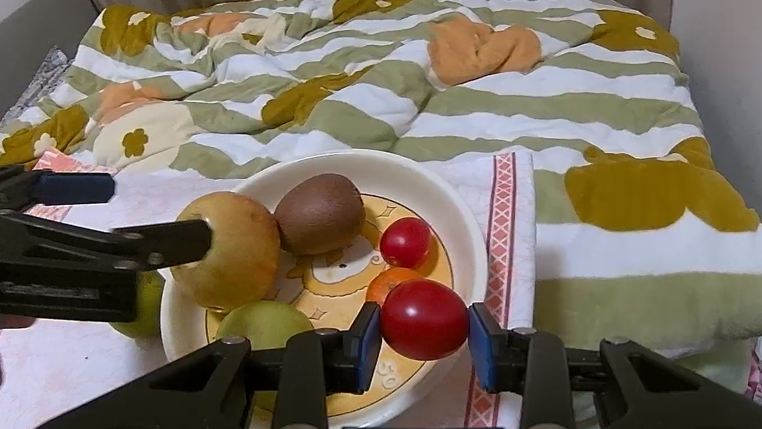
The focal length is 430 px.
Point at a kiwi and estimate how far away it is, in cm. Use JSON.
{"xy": [319, 217], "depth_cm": 25.3}
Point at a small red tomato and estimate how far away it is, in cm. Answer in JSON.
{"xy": [423, 317], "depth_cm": 13.0}
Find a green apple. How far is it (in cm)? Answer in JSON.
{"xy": [152, 325], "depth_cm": 23.4}
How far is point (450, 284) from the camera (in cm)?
24.7
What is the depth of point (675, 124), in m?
0.572
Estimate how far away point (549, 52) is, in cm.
75.7
